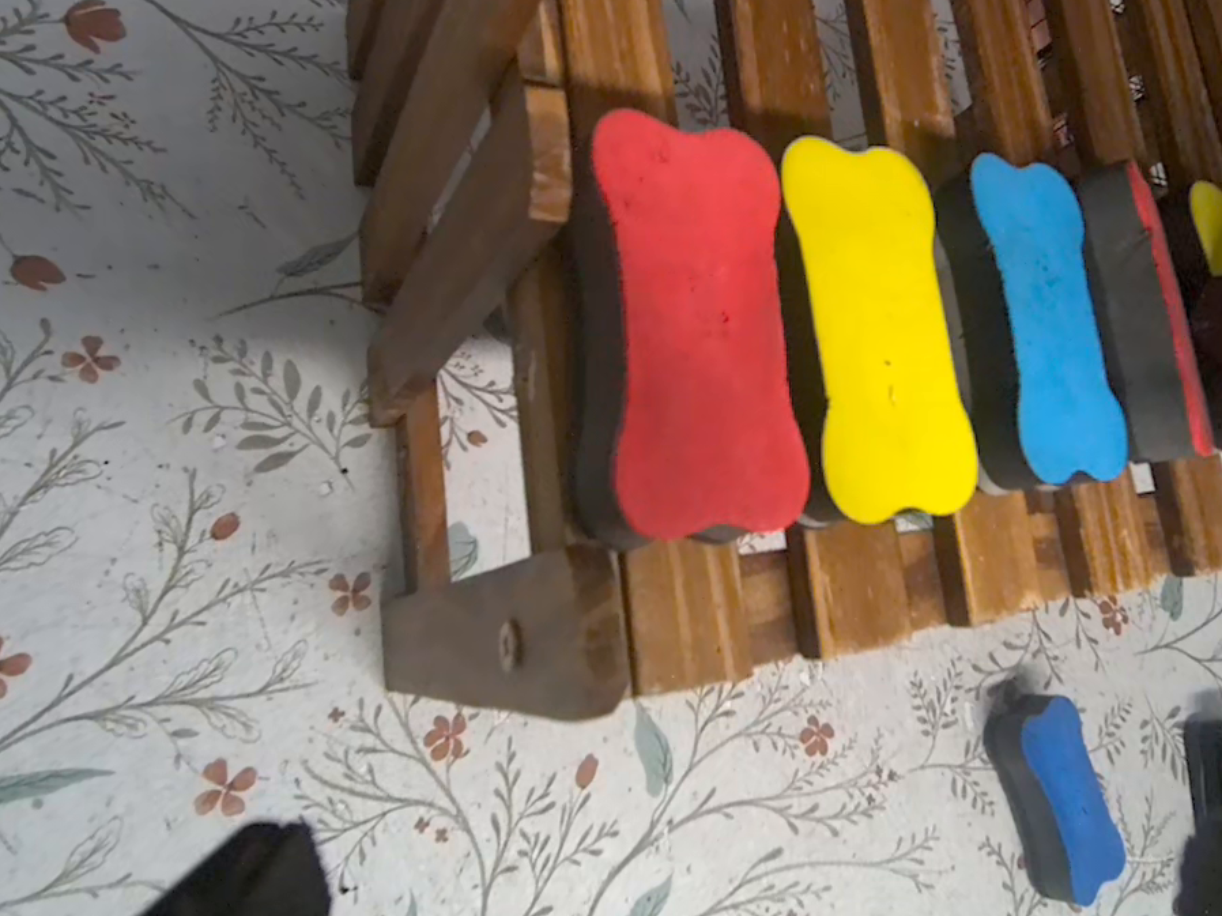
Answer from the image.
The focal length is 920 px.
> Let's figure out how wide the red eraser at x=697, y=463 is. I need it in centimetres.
Roughly 3.5 centimetres
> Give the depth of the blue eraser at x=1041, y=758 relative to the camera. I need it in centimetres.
Roughly 35.5 centimetres
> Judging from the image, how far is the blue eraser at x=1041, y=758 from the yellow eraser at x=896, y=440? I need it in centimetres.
Roughly 24.4 centimetres
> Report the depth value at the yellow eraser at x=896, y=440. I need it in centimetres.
Roughly 17.1 centimetres
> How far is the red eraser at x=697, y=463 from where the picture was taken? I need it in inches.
Roughly 5.8 inches
